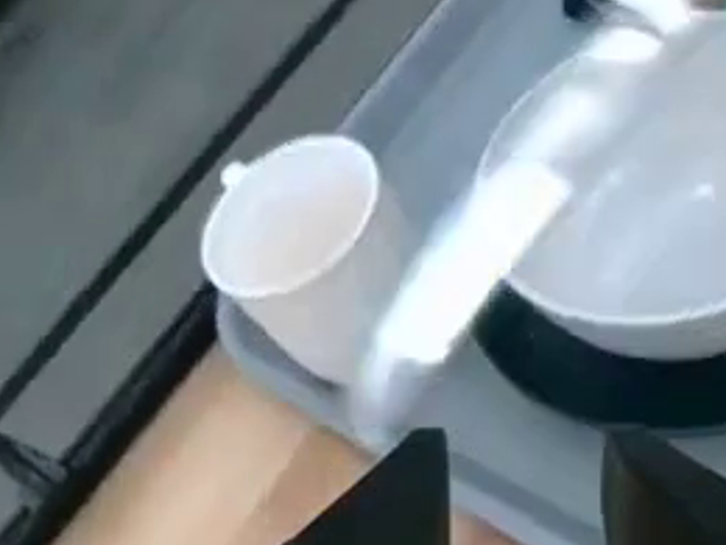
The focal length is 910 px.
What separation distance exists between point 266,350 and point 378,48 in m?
1.63

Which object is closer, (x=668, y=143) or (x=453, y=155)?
(x=668, y=143)

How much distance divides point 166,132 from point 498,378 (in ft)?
6.14

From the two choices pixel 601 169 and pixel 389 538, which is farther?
pixel 601 169

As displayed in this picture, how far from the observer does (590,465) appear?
36.2 cm

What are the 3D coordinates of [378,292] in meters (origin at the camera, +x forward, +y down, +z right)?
(0.380, 0.008, 0.007)

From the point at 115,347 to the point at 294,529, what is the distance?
145.7cm

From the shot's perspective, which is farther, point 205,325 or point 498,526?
point 205,325

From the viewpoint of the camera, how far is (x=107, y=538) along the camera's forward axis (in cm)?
46.0

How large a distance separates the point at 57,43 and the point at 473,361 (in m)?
2.52

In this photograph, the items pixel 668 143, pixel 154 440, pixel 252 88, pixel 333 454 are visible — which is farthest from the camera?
pixel 252 88

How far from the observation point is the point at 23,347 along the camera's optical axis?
192.4cm

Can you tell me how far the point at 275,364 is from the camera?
442mm

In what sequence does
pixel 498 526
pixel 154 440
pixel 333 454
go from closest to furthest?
pixel 498 526 < pixel 333 454 < pixel 154 440

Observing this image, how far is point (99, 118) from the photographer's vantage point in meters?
2.33

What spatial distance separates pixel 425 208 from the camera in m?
0.49

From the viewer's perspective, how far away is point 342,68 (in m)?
2.02

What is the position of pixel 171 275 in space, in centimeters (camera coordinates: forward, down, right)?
(185.9, 0.8, -37.7)

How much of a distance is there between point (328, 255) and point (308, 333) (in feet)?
0.12

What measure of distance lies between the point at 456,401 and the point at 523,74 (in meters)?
0.21

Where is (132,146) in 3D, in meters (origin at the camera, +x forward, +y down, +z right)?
(2.187, -0.291, -0.530)

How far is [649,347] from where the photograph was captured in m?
0.31

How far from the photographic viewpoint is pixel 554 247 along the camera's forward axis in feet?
1.26
